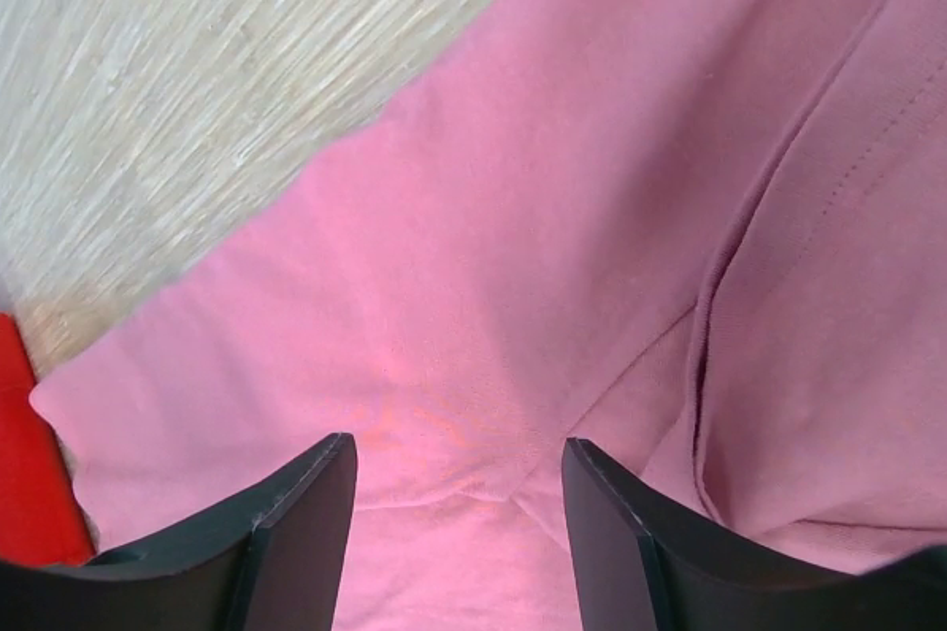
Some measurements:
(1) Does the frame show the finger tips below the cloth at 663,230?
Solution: Yes.
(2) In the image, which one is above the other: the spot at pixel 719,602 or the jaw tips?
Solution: The jaw tips.
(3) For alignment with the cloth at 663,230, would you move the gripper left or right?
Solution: Right.
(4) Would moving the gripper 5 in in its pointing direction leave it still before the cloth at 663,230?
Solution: No.
